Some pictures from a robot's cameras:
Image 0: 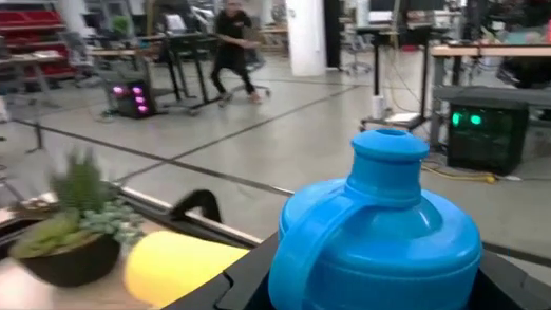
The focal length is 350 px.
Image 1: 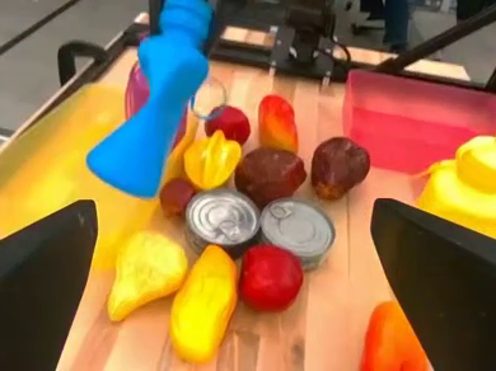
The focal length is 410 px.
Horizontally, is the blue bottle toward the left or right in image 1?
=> left
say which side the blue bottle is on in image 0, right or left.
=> right
